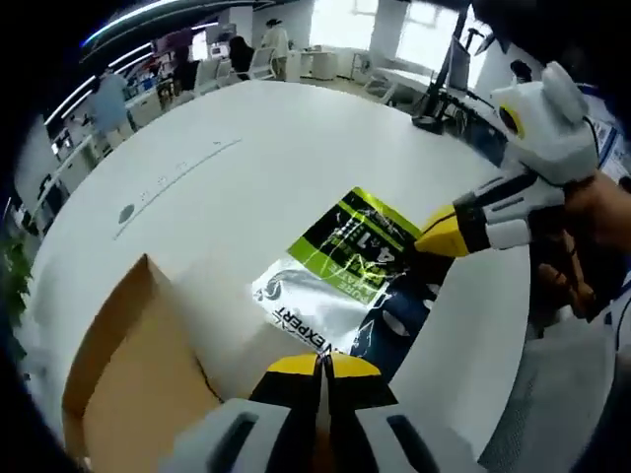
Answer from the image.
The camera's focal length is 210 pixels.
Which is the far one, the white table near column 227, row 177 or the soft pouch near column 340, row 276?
the white table

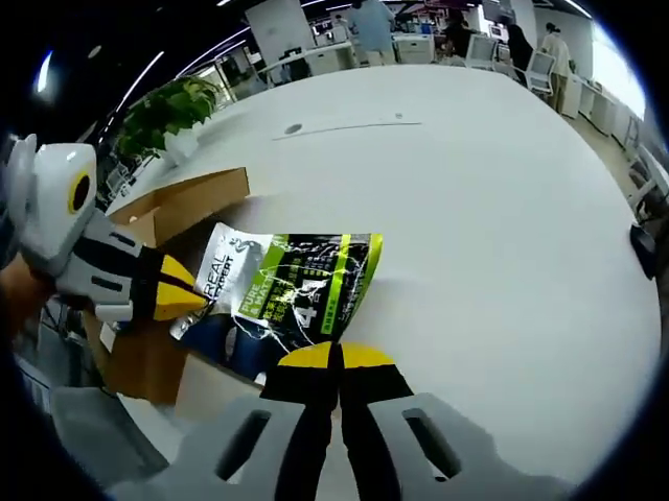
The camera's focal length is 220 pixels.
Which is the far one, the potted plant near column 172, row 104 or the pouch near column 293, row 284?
the potted plant

